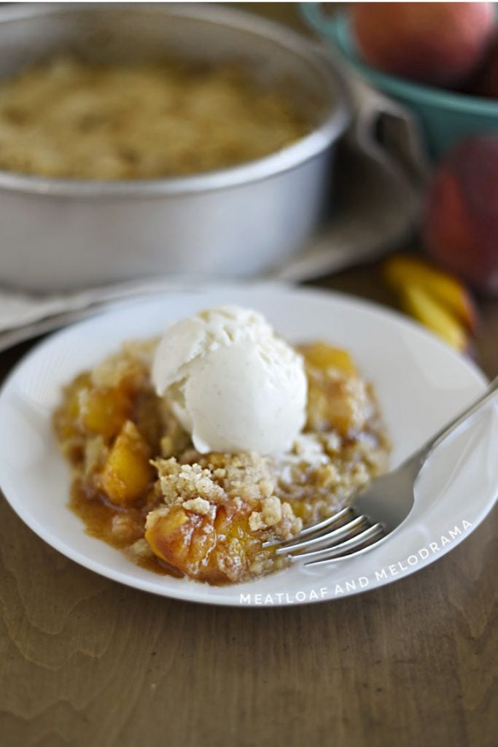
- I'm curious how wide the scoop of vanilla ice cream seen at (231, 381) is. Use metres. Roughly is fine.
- The real-world width of the scoop of vanilla ice cream seen at (231, 381) is close to 0.06 metres.
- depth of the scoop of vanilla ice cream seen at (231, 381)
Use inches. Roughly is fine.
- The camera is separated from the scoop of vanilla ice cream seen at (231, 381) by 20 inches.
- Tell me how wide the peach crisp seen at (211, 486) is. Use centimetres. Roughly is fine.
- Measured across, the peach crisp seen at (211, 486) comes to 12 centimetres.
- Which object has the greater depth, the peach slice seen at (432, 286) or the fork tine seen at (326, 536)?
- Out of the peach slice seen at (432, 286) and the fork tine seen at (326, 536), the one further from the camera is the peach slice.
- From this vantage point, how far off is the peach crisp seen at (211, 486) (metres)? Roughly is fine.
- The distance between the lens and the peach crisp seen at (211, 486) is 0.48 metres.
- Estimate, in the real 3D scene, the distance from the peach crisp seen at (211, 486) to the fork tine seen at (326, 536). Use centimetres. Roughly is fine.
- The real-world distance between the peach crisp seen at (211, 486) and the fork tine seen at (326, 536) is approximately 5 centimetres.
